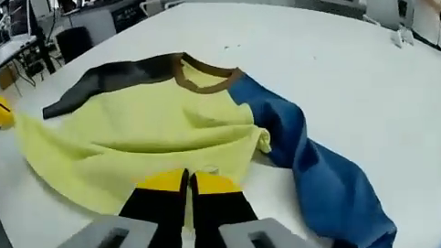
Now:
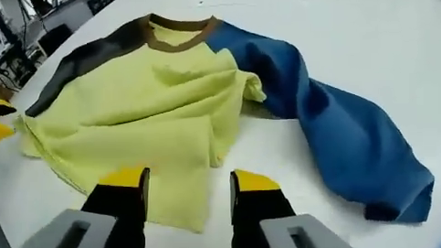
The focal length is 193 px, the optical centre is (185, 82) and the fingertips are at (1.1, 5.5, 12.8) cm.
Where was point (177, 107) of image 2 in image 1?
[197, 148]
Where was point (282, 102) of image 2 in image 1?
[283, 155]
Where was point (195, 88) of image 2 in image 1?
[217, 134]
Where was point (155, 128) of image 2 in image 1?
[173, 163]
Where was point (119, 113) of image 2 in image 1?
[140, 140]
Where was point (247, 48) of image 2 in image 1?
[264, 106]
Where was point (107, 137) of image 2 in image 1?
[123, 163]
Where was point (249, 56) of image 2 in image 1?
[264, 113]
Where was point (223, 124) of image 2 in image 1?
[235, 169]
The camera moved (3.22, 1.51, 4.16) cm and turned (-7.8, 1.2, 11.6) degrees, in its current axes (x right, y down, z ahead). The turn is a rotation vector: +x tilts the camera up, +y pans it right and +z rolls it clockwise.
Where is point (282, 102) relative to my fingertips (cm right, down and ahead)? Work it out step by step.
In image 1: (283, 155)
Lens distortion: too large to triangulate
Depth by eye: about 16.8 cm
Right of the camera: about 9.3 cm
Down from the camera: about 1.9 cm
From the fingertips = (right, down, depth) - fingertips = (9.3, 1.9, 16.8) - (1.1, 5.5, 12.8) = (8.2, -3.6, 4.0) cm
Between the fingers? no
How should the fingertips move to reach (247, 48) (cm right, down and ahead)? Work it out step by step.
In image 1: (264, 106)
Lens distortion: too large to triangulate
Depth by eye: about 18.9 cm
Right of the camera: about 6.4 cm
Down from the camera: about -3.6 cm
From the fingertips = (right, down, depth) - fingertips = (6.4, -3.6, 18.9) - (1.1, 5.5, 12.8) = (5.3, -9.1, 6.1) cm
Between the fingers? no
